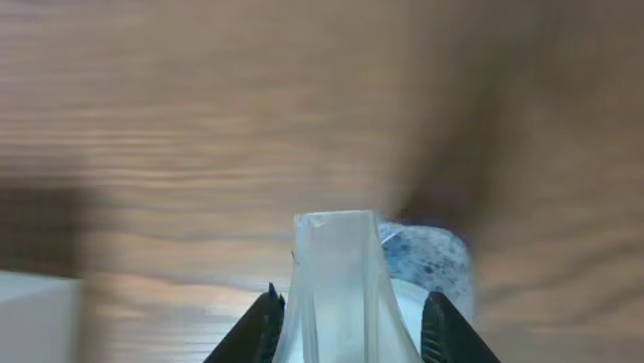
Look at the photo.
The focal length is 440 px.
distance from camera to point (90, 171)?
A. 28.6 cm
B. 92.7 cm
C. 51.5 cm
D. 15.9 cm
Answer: A
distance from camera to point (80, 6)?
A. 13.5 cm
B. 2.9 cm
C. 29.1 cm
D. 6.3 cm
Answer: C
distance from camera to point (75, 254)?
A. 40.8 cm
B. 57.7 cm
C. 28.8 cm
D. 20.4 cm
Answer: C
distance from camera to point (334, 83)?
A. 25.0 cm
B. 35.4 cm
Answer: A
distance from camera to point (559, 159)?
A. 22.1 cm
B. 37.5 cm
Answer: A
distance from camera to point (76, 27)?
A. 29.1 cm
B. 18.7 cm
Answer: A
